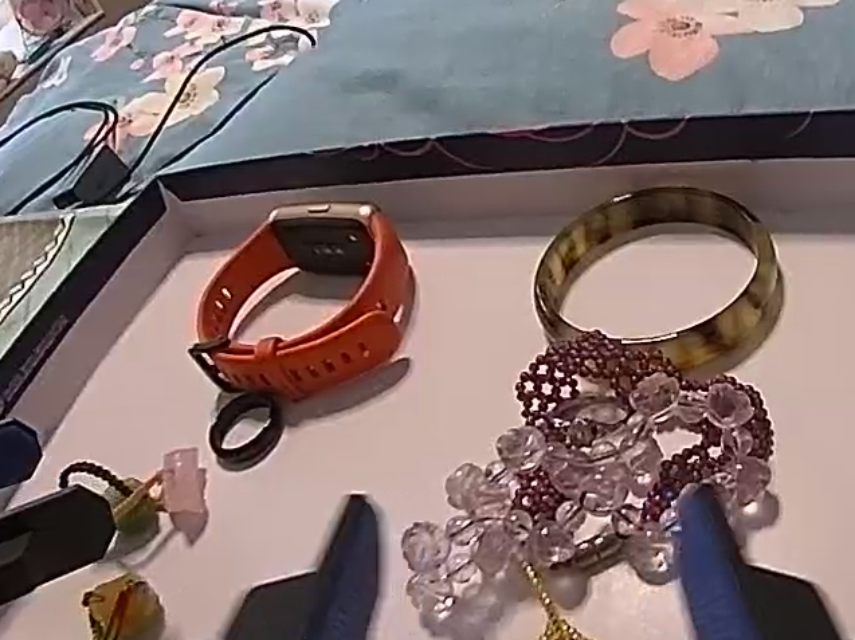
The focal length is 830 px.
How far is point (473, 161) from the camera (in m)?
0.244
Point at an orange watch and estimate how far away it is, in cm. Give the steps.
Position in the image: (330, 239)
Edge pixels: (211, 379), (398, 234)
Apparent span = sqrt((398 - 211)^2 + (379 - 234)^2) = 237 px
Actual span ≈ 6.8 cm
Depth = focal length * actual span / apparent span = 830 * 6.8 / 237 = 23.8 cm
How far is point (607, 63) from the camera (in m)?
0.434
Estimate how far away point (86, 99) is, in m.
0.837
